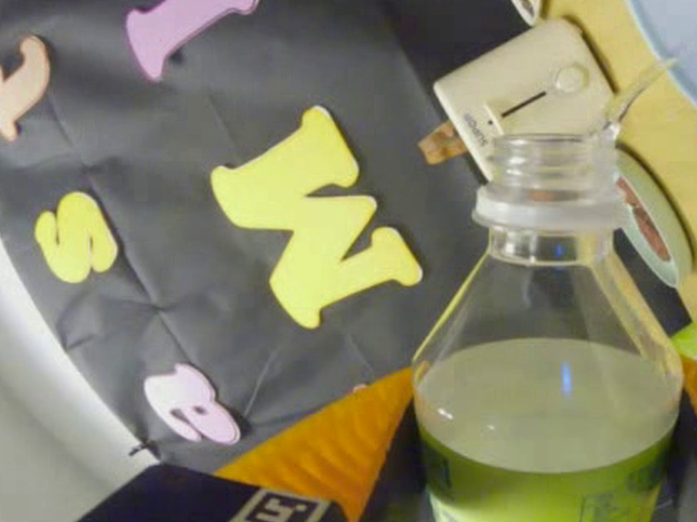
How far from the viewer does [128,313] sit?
3.810 ft

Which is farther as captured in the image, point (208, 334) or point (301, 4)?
point (208, 334)

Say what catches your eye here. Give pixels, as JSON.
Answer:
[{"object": "clear plastic bottle", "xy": [546, 401]}]

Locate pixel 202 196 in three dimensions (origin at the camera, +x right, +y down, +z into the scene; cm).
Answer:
(-28.2, -12.0, 98.6)

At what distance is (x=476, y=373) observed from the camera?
10.8 cm

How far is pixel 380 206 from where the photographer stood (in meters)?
0.876

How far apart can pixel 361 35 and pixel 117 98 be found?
0.553 metres

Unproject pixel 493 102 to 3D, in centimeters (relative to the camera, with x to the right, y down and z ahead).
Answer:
(12.9, -16.5, 45.4)

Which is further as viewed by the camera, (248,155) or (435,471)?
(248,155)

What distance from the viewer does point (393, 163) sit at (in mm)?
840

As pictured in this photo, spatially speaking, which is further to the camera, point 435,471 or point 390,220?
point 390,220

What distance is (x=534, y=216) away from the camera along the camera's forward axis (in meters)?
0.103

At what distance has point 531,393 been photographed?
0.100 metres

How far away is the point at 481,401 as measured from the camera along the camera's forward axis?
0.105 metres

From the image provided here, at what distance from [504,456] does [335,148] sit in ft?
2.638

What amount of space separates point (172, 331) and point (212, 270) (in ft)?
0.745

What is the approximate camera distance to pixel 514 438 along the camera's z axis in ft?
0.330

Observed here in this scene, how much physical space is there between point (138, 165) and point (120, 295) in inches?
13.51
